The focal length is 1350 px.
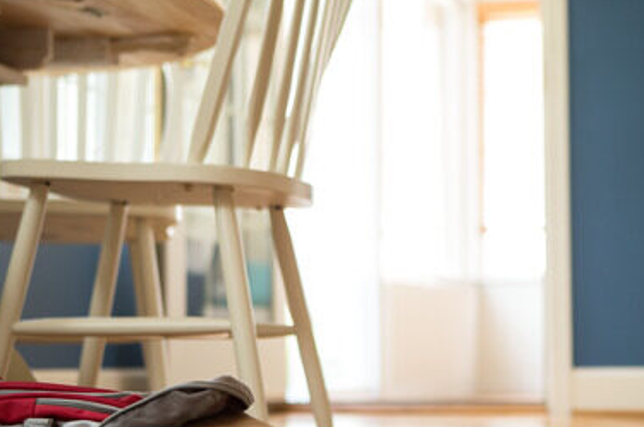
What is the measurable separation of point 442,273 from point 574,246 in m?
2.63

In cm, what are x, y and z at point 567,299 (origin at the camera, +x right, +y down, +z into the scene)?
(75, 26, 410)

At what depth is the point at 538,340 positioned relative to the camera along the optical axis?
711 cm

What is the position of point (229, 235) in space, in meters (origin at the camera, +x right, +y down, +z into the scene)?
(-0.13, 0.03, 1.96)

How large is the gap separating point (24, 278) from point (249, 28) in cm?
254

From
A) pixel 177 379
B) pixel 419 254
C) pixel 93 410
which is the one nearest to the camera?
pixel 93 410

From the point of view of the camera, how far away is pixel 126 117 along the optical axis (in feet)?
12.0

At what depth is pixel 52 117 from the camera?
3040mm

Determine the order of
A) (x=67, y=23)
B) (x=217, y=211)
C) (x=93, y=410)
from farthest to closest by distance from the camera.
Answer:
(x=67, y=23), (x=217, y=211), (x=93, y=410)

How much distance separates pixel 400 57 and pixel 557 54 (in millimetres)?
2044

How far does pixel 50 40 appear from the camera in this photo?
2.30m

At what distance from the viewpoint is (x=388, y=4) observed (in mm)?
6010

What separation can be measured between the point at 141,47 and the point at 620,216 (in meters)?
2.07

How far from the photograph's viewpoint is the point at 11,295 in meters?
1.93

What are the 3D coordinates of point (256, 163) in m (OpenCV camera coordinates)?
(-0.20, -0.16, 4.25)

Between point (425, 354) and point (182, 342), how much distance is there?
8.29 feet

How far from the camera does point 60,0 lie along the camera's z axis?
6.60 feet

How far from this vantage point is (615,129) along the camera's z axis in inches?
162

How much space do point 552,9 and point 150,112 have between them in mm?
1293

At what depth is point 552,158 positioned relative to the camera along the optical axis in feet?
13.6

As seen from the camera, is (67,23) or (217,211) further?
(67,23)

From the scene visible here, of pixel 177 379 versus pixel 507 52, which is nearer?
pixel 177 379

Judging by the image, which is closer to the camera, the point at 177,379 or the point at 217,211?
the point at 217,211
